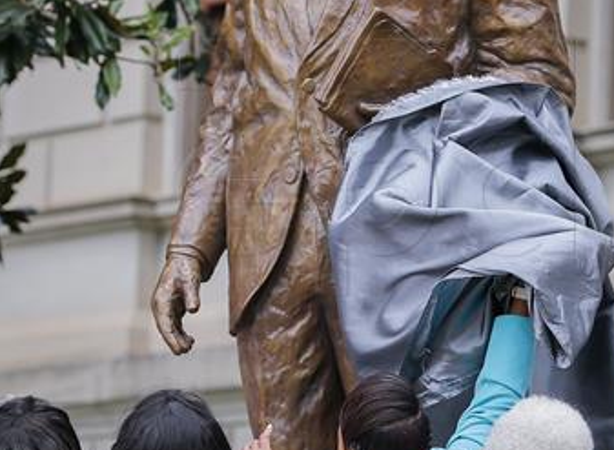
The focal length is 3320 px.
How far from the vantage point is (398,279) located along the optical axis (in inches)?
324

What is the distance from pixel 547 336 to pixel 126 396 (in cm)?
1301

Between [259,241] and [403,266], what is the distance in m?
0.49

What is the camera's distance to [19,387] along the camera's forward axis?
855 inches

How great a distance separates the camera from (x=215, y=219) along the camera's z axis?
28.9 ft

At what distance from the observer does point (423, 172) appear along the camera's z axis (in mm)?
8315

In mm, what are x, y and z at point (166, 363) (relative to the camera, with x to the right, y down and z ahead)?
(-872, 861, 20712)

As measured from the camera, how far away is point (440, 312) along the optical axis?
8266 mm

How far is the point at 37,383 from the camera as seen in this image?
21.7m

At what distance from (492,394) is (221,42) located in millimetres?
1481

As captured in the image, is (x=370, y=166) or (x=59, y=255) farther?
(x=59, y=255)

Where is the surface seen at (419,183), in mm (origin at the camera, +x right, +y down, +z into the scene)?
(282, -104, 8284)

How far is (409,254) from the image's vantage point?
8.23m

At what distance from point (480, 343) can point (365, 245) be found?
1.23 feet

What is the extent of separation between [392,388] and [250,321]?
4.16 ft

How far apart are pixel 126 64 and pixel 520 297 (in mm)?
13407

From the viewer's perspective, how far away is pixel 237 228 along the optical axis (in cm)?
866

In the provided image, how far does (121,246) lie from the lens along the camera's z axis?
858 inches

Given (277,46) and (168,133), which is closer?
(277,46)

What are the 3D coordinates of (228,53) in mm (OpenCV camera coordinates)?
(-210, -459, 8914)

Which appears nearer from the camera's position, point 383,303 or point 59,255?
point 383,303
